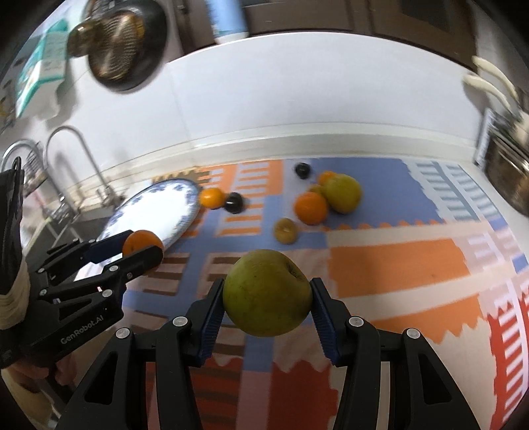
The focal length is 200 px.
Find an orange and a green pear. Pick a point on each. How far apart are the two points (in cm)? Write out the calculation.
Orange: pixel (311, 205), depth ~ 22.8 cm
Green pear: pixel (267, 296), depth ~ 8.9 cm
Gap across the image ~ 7.6 cm
Depth gap = 22.8 - 8.9 = 13.9 cm
Straight-line distance = sqrt(gap across the image**2 + depth gap**2) = sqrt(7.6**2 + 13.9**2) = 15.8 cm
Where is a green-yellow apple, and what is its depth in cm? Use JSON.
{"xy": [342, 190], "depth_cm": 22.4}
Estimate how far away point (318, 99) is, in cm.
31.1
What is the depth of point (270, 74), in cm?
28.5
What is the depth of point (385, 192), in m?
0.27
